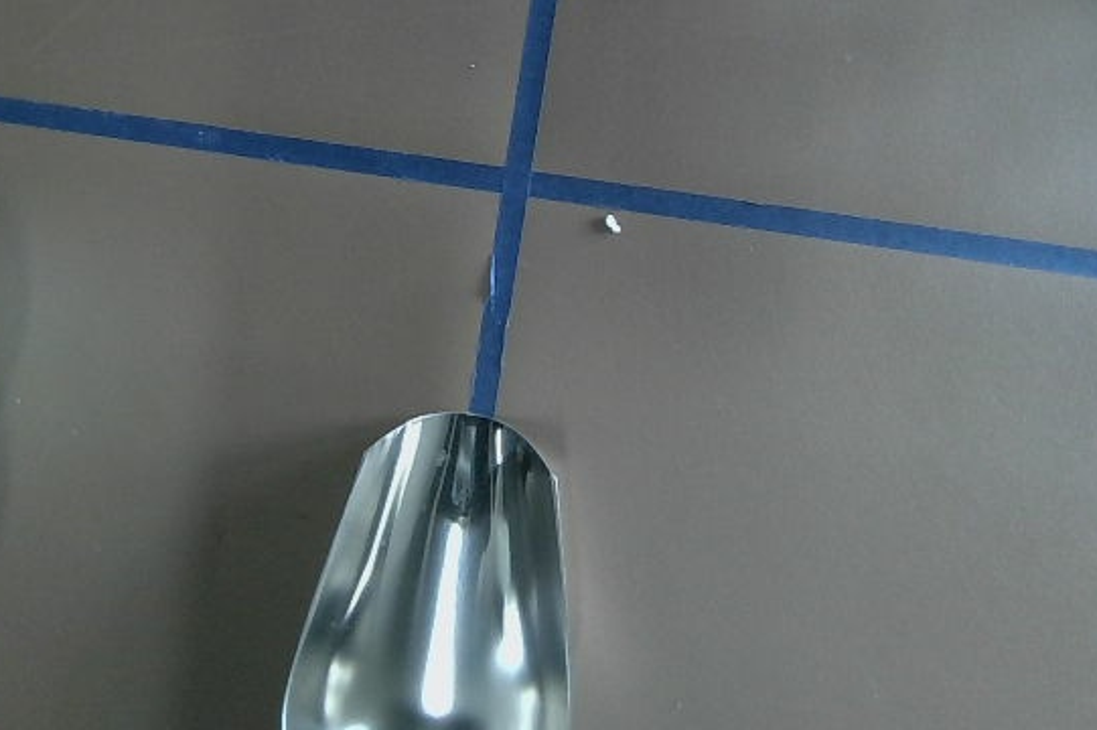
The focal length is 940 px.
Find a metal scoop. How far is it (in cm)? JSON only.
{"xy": [439, 617], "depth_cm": 33.0}
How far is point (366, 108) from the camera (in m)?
0.357
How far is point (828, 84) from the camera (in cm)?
34.7
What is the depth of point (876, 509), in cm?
34.7
